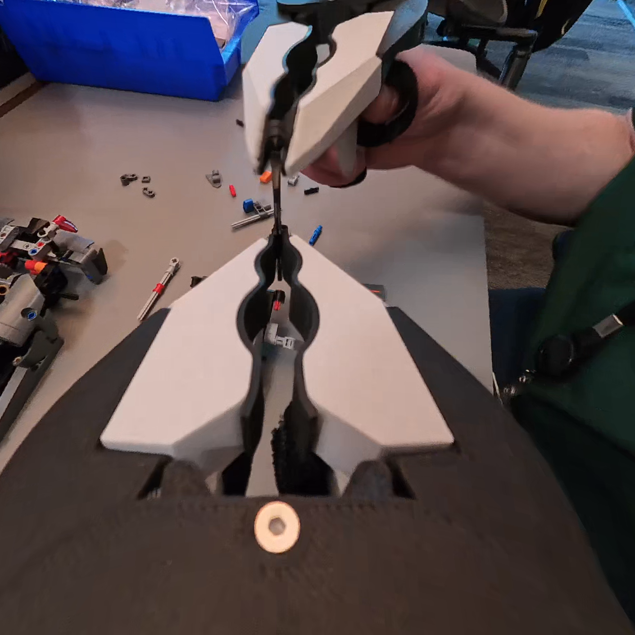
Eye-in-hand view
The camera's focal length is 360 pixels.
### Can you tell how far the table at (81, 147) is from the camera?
Roughly 37.0 cm.

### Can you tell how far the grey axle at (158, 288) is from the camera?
Roughly 28.4 cm.

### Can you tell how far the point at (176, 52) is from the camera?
Roughly 38.5 cm.

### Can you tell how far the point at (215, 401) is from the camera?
Roughly 7.1 cm.

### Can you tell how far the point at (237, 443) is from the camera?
Roughly 7.4 cm.

